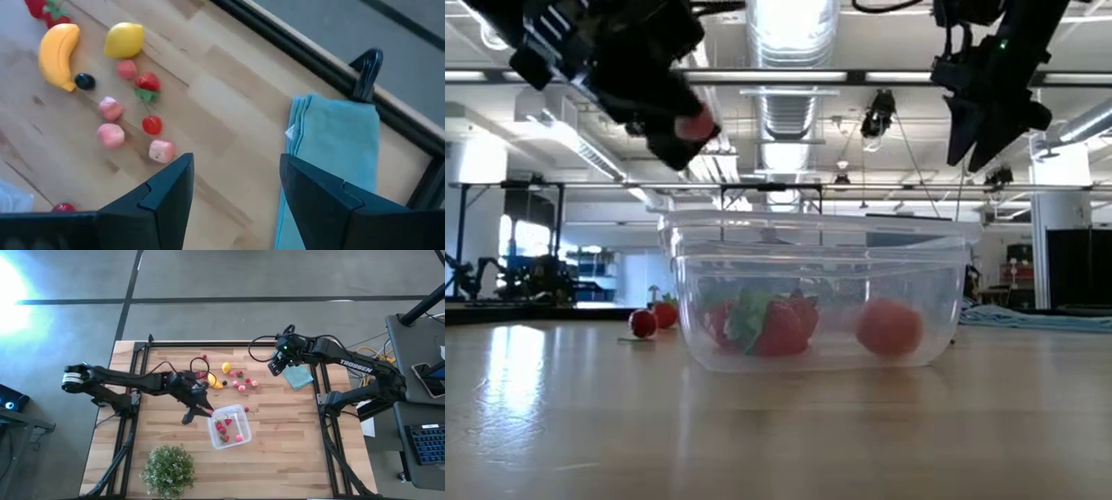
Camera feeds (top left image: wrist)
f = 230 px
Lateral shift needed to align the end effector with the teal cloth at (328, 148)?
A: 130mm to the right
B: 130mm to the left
A
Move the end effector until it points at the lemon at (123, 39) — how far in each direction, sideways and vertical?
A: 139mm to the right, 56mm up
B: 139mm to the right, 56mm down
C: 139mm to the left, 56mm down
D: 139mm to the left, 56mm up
D
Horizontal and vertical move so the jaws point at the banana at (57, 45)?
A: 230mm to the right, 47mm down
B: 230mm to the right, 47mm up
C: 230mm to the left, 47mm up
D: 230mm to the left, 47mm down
C
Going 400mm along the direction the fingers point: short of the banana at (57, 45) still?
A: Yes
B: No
B
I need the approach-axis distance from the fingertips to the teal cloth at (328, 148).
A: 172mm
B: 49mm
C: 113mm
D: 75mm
A
